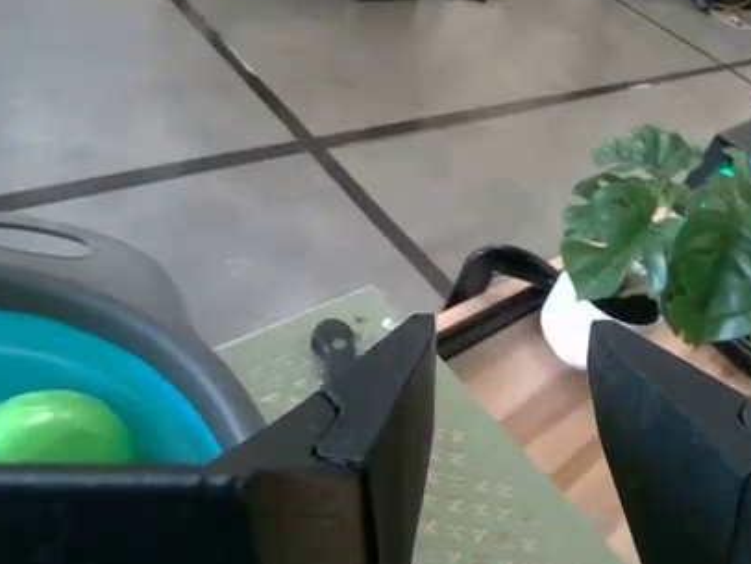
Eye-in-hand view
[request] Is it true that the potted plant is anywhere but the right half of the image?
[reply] No
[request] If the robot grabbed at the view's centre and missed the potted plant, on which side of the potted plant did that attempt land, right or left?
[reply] Left
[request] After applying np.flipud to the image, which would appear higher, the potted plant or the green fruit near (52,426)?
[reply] The green fruit
